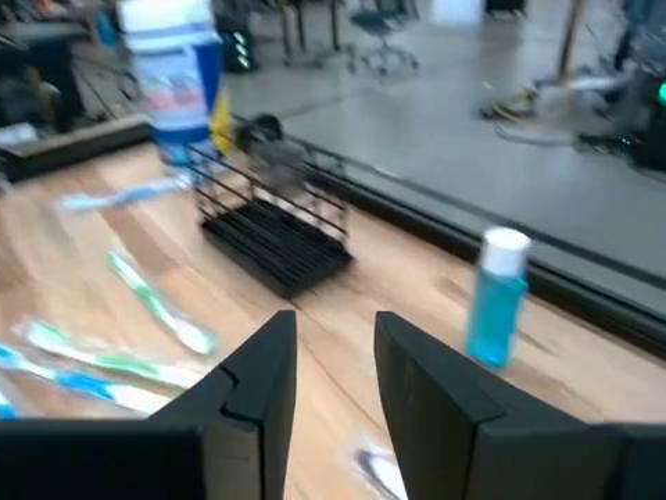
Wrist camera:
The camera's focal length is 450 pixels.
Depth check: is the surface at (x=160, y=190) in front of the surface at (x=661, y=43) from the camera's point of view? yes
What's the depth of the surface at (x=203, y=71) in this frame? about 536 mm
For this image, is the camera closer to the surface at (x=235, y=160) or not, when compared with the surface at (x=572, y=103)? yes
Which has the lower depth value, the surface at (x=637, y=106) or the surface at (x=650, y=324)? the surface at (x=650, y=324)
